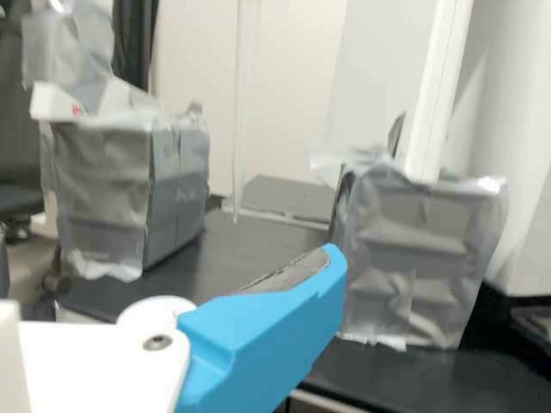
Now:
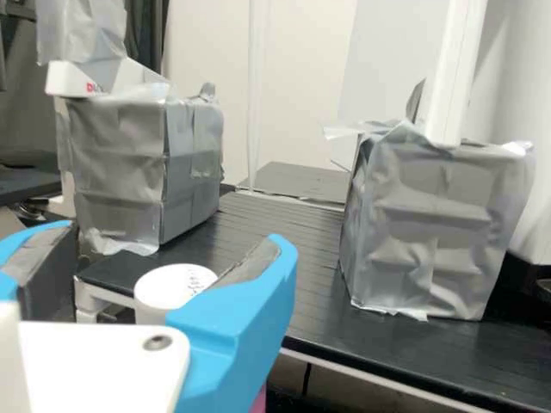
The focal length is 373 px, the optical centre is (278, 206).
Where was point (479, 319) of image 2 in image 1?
[456, 348]
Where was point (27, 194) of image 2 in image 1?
[10, 213]
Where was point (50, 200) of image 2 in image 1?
[32, 219]
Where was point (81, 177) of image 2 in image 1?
[64, 199]
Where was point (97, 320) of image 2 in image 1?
hidden
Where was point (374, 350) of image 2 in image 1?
[354, 382]
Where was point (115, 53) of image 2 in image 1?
[102, 76]
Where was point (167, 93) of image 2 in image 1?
[154, 118]
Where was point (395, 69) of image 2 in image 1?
[379, 96]
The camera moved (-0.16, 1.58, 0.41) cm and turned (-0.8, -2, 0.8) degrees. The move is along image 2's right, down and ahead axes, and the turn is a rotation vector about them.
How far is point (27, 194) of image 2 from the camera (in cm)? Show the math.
Same point in image 1: (10, 213)
Lens distortion: small
Without the rotation = (10, 213) rotated by (0.8, 2, -0.8) degrees = (29, 211)
Parallax in y = 211 − 194 = 17 px
Pixels from centre = 211 − 206 = 5 px
Depth = (focal length × move down − pixels from centre × move ahead) ÷ parallax = (373 × 1.58 − 5 × 0.41) ÷ 17 = (589.34 − 2.05) ÷ 17 = 587.29 ÷ 17 = 34.5 cm
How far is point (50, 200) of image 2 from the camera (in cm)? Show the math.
Same point in image 1: (32, 219)
Lens distortion: small
Without the rotation = (32, 219) rotated by (0.8, 2, -0.8) degrees = (51, 217)
Parallax in y = 217 − 200 = 17 px
Pixels from centre = 217 − 206 = 11 px
Depth = (focal length × move down − pixels from centre × move ahead) ÷ parallax = (373 × 1.58 − 11 × 0.41) ÷ 17 = (589.34 − 4.51) ÷ 17 = 584.83 ÷ 17 = 34.4 cm
